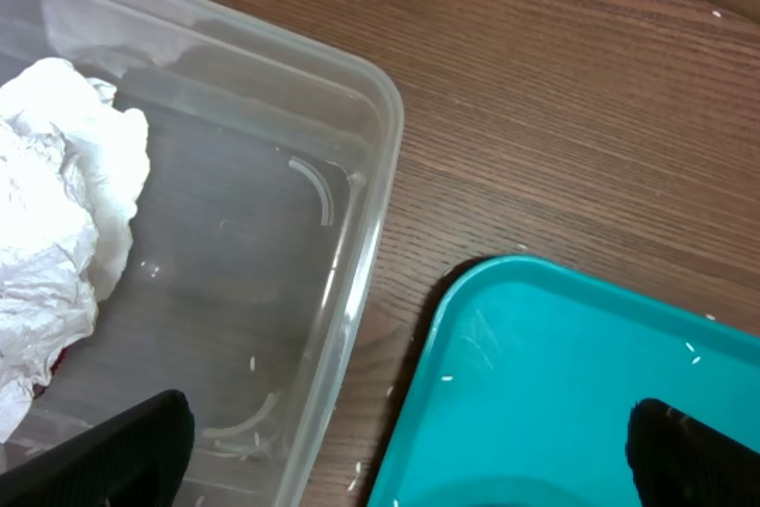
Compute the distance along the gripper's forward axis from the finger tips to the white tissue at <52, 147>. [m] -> Approx. 0.113 meters.
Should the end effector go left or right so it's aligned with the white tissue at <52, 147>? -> Easy: left.
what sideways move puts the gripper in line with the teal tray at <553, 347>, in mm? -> For the teal tray at <553, 347>: 81 millimeters right.
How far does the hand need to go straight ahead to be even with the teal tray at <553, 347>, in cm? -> Roughly 14.1 centimeters.
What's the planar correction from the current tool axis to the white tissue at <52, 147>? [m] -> Go 0.146 meters left and 0.031 meters up.
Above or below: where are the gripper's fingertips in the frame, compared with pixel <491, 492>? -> The gripper's fingertips appear above pixel <491, 492> in the frame.
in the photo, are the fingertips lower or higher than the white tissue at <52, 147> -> The fingertips are lower in the photo.
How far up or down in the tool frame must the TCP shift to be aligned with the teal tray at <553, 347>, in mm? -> Shift 90 millimeters down.
